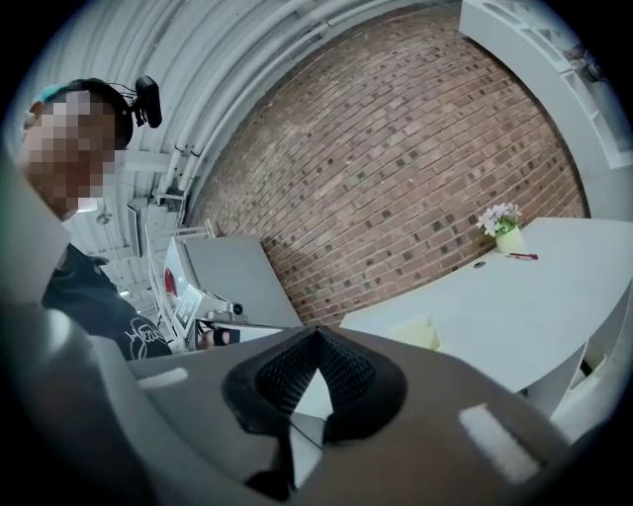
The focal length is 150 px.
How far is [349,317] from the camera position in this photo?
30.70 inches

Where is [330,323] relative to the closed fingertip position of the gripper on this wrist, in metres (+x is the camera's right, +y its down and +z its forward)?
(0.101, 0.422, 0.834)

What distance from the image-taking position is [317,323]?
98.8 centimetres

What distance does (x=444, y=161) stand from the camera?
50.4 centimetres

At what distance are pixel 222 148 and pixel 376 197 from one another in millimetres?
1530

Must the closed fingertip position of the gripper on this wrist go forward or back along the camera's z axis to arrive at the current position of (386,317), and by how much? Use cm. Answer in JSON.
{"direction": "forward", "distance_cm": 47.2}

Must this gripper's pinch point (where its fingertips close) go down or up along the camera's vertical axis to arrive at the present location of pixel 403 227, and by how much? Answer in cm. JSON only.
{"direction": "up", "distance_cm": 17.3}

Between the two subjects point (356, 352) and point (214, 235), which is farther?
point (214, 235)

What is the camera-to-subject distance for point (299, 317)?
1.059m

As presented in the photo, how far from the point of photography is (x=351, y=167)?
2.330ft

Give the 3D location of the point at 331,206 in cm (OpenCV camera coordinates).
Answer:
(8.3, -25.8, 79.9)

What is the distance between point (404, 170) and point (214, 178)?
1.673m

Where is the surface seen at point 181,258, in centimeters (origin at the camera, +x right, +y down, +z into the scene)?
(-60.5, 2.5, 53.4)

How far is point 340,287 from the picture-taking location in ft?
2.828

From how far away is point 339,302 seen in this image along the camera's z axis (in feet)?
2.896

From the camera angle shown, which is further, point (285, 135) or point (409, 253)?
point (285, 135)

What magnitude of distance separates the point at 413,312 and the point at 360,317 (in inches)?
11.18

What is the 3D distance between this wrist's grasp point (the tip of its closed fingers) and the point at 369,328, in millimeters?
584

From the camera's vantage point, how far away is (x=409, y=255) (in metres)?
0.662

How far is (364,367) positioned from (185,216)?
2.586 metres

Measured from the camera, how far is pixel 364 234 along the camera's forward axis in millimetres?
748

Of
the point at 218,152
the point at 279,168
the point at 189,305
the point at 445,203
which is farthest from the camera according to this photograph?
the point at 218,152

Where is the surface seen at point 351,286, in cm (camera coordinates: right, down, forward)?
(19.9, 19.1, 83.0)

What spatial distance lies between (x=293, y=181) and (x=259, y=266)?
22.76 inches

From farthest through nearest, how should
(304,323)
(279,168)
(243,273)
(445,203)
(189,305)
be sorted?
1. (304,323)
2. (279,168)
3. (243,273)
4. (445,203)
5. (189,305)

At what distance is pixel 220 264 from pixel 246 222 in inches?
21.21

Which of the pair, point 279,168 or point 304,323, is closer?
point 279,168
